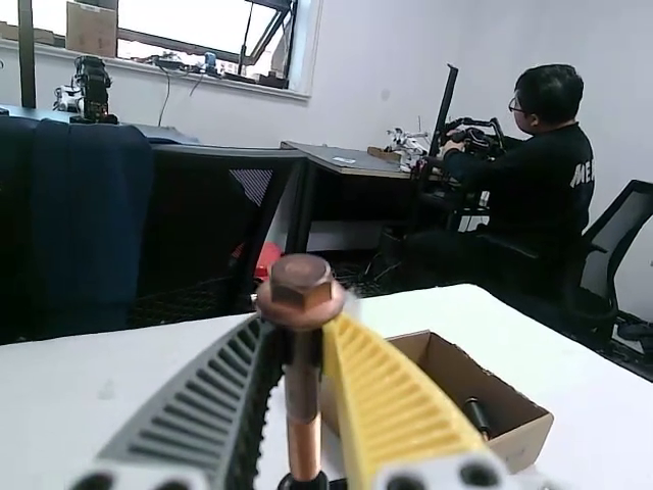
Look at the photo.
Please report the distance between the lens and point 124,198.
=> 45.5cm.
please estimate depth for point 131,432
=> 8.5cm.
the depth at point 630,116?
=> 209.6cm.
I'm trying to tell which is farther from the camera, point 92,184 or point 397,308.
=> Point 397,308.
Checking: how far is point 310,183 from my camera right now?
=> 187.4cm.
